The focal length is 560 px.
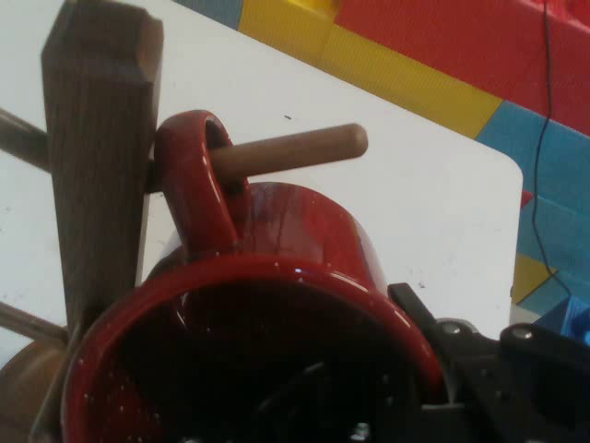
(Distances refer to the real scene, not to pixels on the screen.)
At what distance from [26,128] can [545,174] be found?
0.98 metres

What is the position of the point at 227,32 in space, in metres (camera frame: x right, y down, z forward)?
(-0.078, -0.215, 0.640)

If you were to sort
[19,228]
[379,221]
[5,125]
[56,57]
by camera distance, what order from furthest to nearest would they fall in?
[379,221]
[19,228]
[5,125]
[56,57]

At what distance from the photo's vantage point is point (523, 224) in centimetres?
108.6

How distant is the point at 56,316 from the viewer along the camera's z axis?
0.40m

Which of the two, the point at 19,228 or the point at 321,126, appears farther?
the point at 321,126

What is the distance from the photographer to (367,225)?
1.750 ft

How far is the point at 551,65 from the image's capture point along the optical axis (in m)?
0.85

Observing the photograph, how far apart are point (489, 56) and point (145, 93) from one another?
83.9 centimetres

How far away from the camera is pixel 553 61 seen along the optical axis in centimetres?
84.2

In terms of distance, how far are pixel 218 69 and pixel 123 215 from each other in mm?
476

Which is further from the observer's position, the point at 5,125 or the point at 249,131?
the point at 249,131

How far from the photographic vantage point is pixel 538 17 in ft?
2.63

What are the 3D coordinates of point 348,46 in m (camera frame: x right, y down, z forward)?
(0.085, -0.284, 0.911)

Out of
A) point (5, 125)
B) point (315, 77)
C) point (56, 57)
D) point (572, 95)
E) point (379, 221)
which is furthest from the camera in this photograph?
point (572, 95)

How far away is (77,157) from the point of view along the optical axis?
0.448 ft

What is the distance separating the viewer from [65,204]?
5.92 inches

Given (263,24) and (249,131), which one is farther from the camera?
(263,24)

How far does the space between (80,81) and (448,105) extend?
89.1cm

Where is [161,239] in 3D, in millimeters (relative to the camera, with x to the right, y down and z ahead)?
(-111, 16, 463)

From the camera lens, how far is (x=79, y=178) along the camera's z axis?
5.60 inches

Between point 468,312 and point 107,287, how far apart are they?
39.4cm

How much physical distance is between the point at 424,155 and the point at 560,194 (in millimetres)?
516
